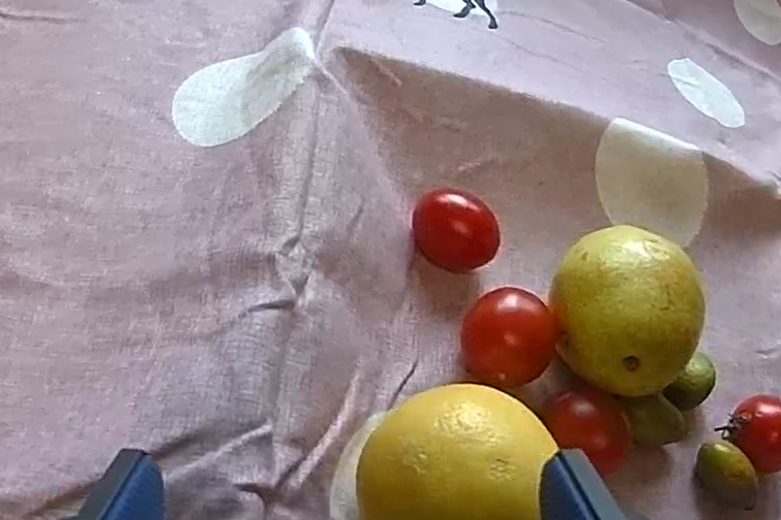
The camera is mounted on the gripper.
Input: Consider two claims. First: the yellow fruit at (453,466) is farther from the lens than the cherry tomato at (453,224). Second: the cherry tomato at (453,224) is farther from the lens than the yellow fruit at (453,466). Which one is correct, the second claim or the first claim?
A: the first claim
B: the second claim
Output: B
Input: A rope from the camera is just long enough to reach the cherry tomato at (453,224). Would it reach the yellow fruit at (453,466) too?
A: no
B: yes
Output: B
